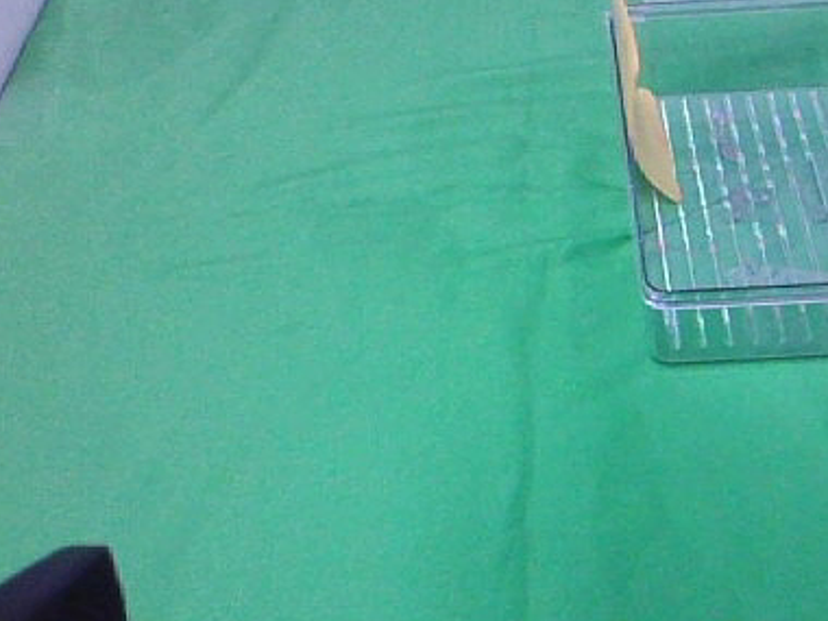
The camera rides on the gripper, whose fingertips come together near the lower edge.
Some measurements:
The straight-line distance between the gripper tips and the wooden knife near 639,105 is 38 cm.
